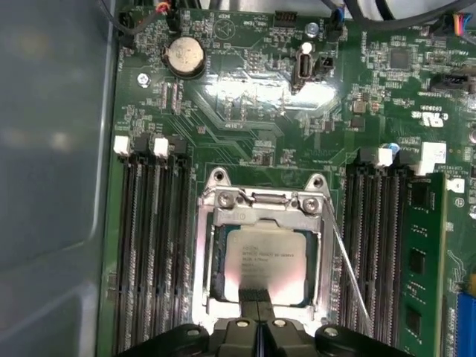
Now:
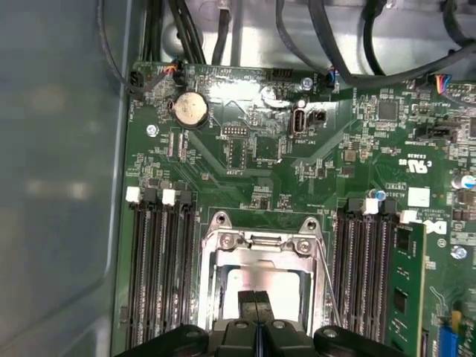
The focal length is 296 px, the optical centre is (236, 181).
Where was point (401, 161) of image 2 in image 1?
[414, 114]
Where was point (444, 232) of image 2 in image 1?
[462, 190]
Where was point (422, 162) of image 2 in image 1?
[437, 115]
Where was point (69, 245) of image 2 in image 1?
[47, 189]
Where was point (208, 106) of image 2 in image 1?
[205, 53]
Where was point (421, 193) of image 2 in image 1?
[436, 148]
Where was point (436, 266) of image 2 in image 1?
[453, 228]
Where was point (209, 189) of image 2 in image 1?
[206, 143]
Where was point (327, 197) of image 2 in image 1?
[335, 152]
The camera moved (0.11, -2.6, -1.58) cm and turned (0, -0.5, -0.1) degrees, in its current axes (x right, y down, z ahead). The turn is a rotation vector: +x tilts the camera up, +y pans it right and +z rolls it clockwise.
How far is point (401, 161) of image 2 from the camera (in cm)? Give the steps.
Same point in image 1: (414, 114)
Lens distortion: small
Without the rotation = (414, 114) rotated by (0, 0.5, 0.1) degrees = (418, 114)
Disparity in y = 114 - 161 = -47 px
Pixels from centre = 114 - 181 = -67 px
Depth = (focal length · move down - pixels from centre · move ahead) / disparity = (296 · (-2.6) - (-67) · (-1.58)) / (-47) = (-769.6 - 105.86) / (-47) = -875.46 / (-47) = 18.6 cm
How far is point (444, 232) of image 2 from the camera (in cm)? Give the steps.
Same point in image 1: (462, 190)
Lens distortion: small
Without the rotation = (462, 190) rotated by (0, 0.5, 0.1) degrees = (466, 190)
Disparity in y = 190 - 232 = -42 px
Pixels from centre = 190 - 181 = 9 px
Depth = (focal length · move down - pixels from centre · move ahead) / disparity = (296 · (-2.6) - 9 · (-1.58)) / (-42) = (-769.6 - (-14.22)) / (-42) = -755.38 / (-42) = 18.0 cm
